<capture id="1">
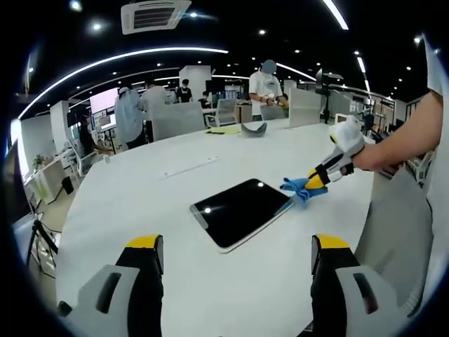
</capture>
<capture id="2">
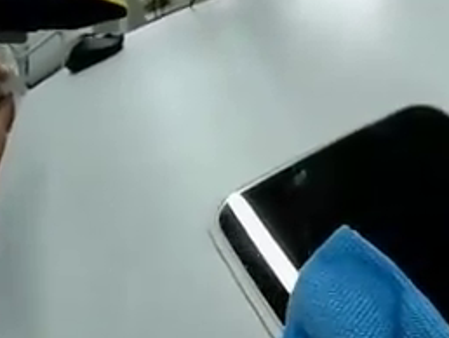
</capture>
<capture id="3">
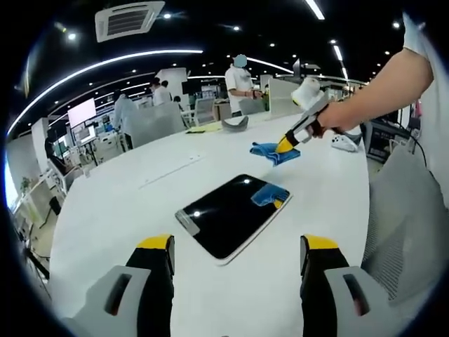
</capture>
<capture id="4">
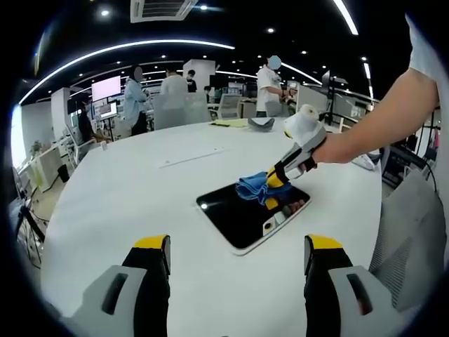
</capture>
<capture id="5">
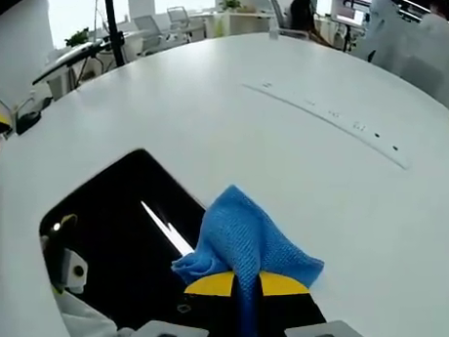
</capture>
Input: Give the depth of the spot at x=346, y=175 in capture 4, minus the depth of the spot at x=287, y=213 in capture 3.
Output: 0.154 m
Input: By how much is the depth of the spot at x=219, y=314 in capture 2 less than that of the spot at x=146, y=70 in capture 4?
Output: 4.059 m
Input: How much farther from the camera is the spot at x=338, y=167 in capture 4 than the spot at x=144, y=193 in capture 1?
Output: 0.071 m
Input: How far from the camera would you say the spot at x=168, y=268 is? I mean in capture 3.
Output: 0.073 m
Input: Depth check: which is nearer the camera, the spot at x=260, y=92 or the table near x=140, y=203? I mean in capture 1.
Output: the table near x=140, y=203
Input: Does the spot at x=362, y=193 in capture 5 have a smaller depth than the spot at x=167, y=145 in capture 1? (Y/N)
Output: Y
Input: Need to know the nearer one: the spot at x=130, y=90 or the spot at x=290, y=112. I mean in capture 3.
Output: the spot at x=290, y=112
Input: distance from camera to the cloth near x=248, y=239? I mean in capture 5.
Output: 0.113 m
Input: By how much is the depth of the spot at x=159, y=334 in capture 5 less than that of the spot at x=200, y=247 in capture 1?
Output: 0.210 m
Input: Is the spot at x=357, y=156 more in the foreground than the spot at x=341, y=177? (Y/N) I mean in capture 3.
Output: N
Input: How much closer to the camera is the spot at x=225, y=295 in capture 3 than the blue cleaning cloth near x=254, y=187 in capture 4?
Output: 0.180 m
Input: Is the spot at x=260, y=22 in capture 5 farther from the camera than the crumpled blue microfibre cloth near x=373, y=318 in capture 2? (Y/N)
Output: Y
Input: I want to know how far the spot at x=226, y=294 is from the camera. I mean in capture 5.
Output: 0.079 m
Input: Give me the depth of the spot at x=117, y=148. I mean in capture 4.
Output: 0.627 m
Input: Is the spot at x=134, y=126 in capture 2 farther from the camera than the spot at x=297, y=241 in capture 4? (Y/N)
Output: Y
